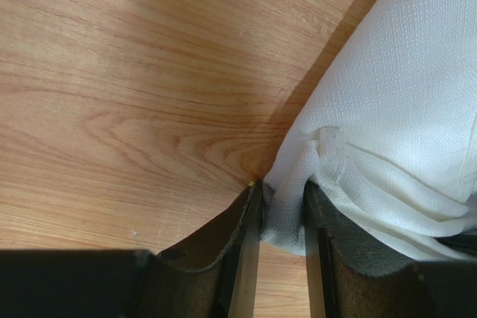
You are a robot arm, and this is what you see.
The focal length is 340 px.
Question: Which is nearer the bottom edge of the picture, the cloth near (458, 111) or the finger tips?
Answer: the finger tips

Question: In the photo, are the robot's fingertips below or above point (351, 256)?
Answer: above

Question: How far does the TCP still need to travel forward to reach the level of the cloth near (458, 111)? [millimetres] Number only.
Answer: 25

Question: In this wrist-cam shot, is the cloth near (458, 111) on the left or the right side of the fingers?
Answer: right

